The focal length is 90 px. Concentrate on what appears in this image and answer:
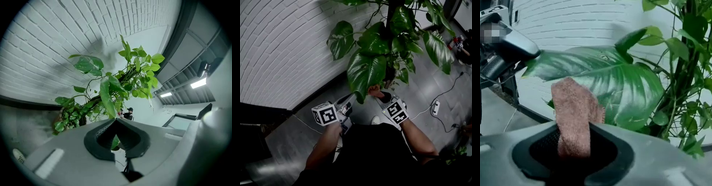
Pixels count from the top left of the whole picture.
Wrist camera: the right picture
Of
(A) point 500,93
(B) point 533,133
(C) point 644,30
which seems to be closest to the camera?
(B) point 533,133

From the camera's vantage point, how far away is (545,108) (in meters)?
0.97

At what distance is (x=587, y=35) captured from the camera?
0.57m

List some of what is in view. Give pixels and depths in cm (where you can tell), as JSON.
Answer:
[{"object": "leaf", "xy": [610, 75]}, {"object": "cloth", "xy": [574, 108], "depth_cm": 9.2}]

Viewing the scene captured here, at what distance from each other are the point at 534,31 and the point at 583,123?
99.0 centimetres

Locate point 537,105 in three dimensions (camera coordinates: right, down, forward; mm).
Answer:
(-728, 188, 989)

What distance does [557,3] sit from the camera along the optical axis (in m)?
0.46

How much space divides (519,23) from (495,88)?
202.2 centimetres

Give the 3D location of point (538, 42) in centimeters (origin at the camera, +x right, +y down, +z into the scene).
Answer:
(-54.5, -47.8, 64.7)

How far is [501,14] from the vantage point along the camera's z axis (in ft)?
0.22

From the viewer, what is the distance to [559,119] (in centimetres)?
8.4

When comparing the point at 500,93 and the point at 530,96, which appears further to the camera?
the point at 500,93

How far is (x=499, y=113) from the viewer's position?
920 mm

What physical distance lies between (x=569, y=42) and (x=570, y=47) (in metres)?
0.04

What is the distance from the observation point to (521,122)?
3.259 feet

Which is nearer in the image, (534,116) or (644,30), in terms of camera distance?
(644,30)

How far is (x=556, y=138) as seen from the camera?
0.275ft
